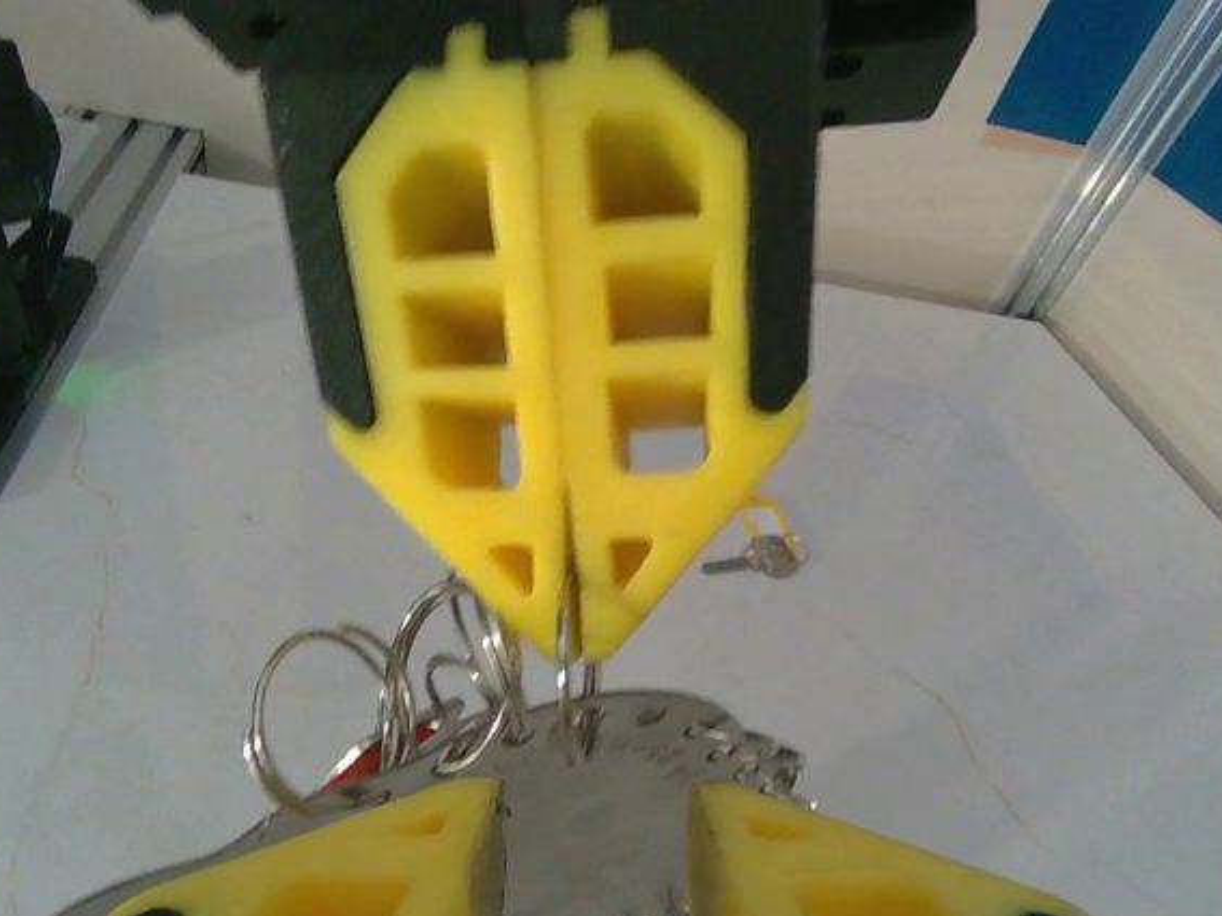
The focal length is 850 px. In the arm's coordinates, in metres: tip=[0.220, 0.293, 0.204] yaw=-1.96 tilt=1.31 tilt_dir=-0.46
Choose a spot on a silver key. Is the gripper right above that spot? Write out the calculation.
Silver key: pixel (768, 554)
Spot straight below the gripper: below the picture
Gap right in the picture ~ 0.141 m
Gap up in the picture ~ 0.257 m
Picture right, in the arm's axes = (cos(yaw), sin(yaw)) = (cos(-1.96), sin(-1.96)) = (-0.379, -0.925)
Picture up, in the arm's axes = (-sin(yaw), cos(yaw)) = (0.925, -0.379)
Move = gap right * picture right + gap up * picture up = 0.141 * (-0.379, -0.925) + 0.257 * (0.925, -0.379) = (0.184, -0.228) m
New position = tip + move = (0.220, 0.293) + (0.184, -0.228) = (0.404, 0.065) m
Distance to move = sqrt(0.184**2 + (-0.228)**2) = 0.293 m
Lined up (within 0.02 m)? 0.293 >= 0.02, so no
